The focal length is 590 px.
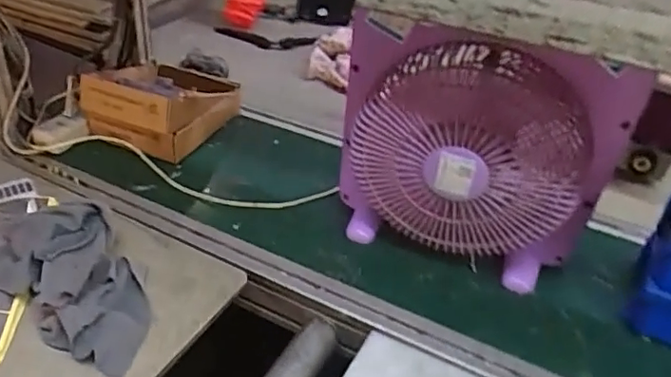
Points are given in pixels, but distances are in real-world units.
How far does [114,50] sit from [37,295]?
2.265 feet

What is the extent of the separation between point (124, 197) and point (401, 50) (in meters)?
0.441

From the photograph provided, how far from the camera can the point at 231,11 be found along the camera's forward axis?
4.457ft

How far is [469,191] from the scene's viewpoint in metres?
0.699

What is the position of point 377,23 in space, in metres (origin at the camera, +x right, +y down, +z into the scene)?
(0.046, -0.187, 0.693)

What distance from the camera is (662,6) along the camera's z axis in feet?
1.555

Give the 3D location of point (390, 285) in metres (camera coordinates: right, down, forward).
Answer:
(0.067, 0.122, 0.747)

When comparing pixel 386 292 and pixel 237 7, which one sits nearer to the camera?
pixel 386 292

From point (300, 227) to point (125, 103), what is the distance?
13.28 inches

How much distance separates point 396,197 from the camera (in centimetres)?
74.8

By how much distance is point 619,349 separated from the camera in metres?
0.741

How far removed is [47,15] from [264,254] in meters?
0.827

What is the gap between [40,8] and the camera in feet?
4.019

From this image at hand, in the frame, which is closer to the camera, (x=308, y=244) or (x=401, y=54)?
(x=401, y=54)

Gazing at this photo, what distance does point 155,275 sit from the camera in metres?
0.717

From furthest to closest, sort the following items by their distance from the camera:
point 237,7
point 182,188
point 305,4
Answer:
1. point 237,7
2. point 182,188
3. point 305,4

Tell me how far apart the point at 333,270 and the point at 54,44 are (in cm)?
91.7

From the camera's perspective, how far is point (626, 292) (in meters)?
0.779

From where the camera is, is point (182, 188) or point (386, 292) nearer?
point (386, 292)

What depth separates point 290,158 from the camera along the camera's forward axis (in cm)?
97.7

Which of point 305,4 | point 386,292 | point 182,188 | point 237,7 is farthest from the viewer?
point 237,7

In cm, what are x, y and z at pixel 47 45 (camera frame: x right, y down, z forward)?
(-66.4, -33.3, 131.7)

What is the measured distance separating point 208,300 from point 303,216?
0.728ft
